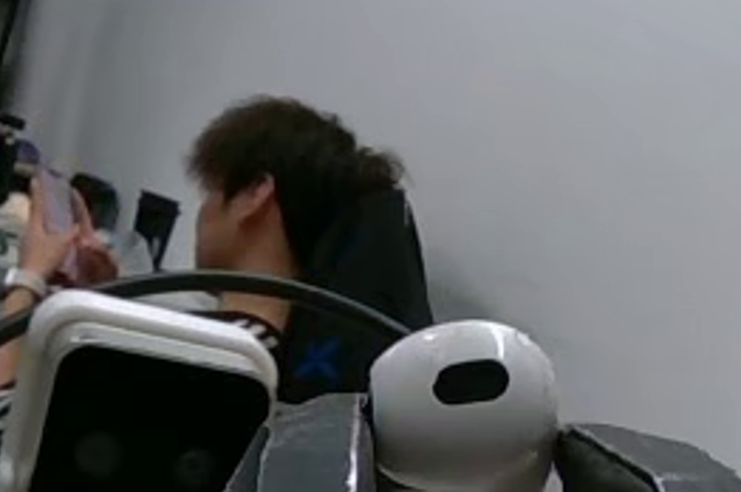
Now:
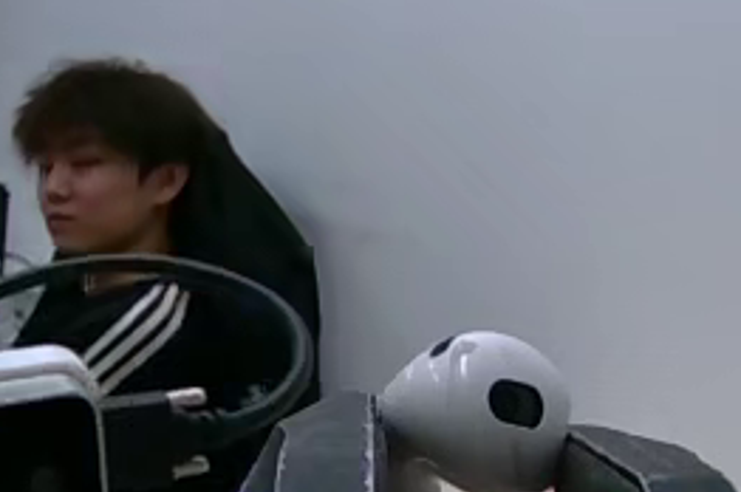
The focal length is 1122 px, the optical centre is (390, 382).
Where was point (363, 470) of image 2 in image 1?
on the gripper
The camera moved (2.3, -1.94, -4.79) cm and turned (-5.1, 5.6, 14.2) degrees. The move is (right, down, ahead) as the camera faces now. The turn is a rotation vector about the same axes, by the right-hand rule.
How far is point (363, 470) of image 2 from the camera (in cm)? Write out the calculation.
Same point in image 1: it moves with the camera, so can't triangulate
Depth: about 7.9 cm
